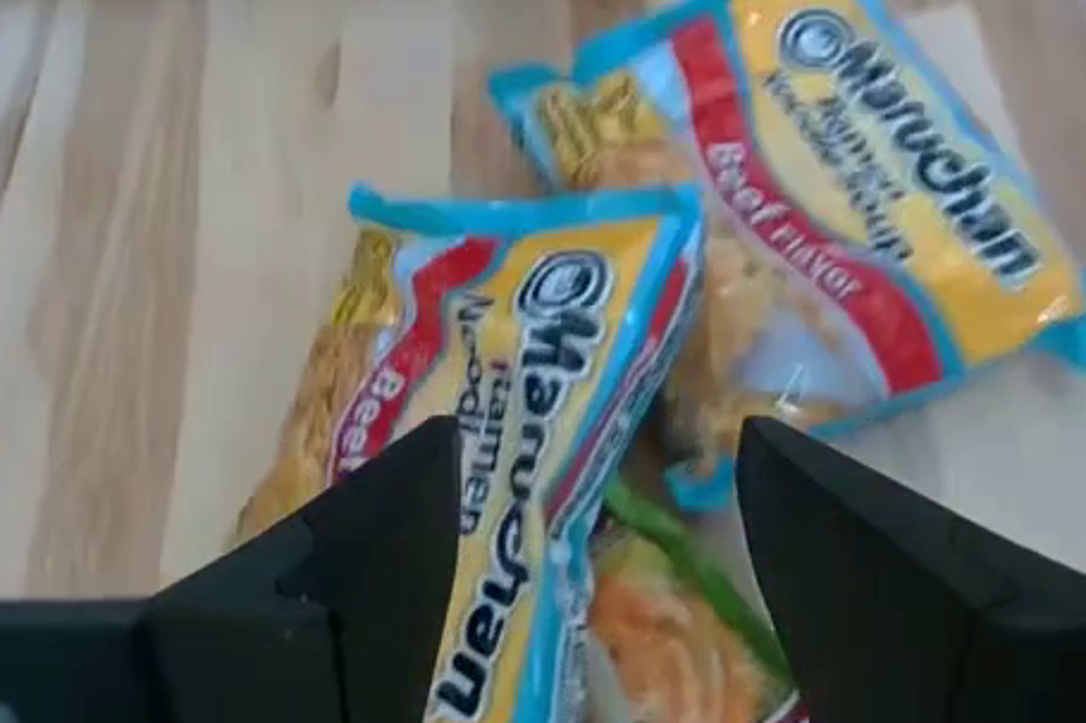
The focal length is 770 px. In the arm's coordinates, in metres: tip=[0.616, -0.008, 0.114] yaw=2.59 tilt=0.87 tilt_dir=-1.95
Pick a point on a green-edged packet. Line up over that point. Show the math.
Green-edged packet: at (655, 588)
Where the gripper would land: (638, 555)
Offset right in the picture ≈ 0.003 m
Offset up in the picture ≈ -0.007 m
Picture right, in the arm's axes = (cos(yaw), sin(yaw)) = (cos(2.59), sin(2.59)) = (-0.852, 0.524)
Picture up, in the arm's axes = (-sin(yaw), cos(yaw)) = (-0.524, -0.852)
Move = offset right × picture right + offset up × picture up = 0.003 × (-0.852, 0.524) + (-0.007) × (-0.524, -0.852) = (0.001, 0.008) m
Target = tip + move = (0.616, -0.008) + (0.001, 0.008) = (0.617, 0.000) m
Distance to move = √(0.001² + 0.008²) = 0.008 m
Lined up to begin with (within 0.02 m)? 0.008 < 0.02, so yes
